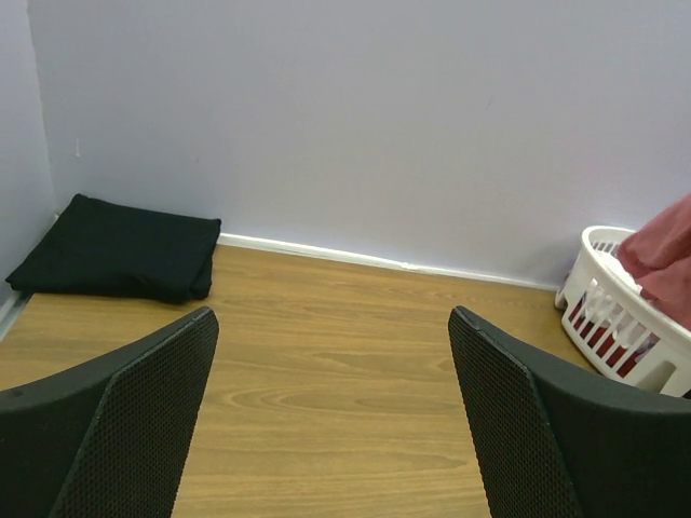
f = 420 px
How far into the scene is the surface at (95, 433), counting from the camera, in cm? Number only. -> 8.0
What's the depth to the surface at (645, 174), in cm? Number only. -> 80.6
What's the depth of the surface at (203, 49) in this frame, in cm? Number only. -> 58.2
Please compute the straight-line distance between the surface at (203, 49) and the surface at (95, 433). Use cm. Number only. -> 62.1
In this photo, does the surface at (380, 73) lie less than 100 centimeters from the point the shot was taken from? -> yes
How far away does the surface at (103, 492) sit from the point where this was shot, in cm? Number only. -> 8.2
Kindly provide the distance between the surface at (280, 397) and the surface at (550, 328). Use cm. Number only. -> 54.6
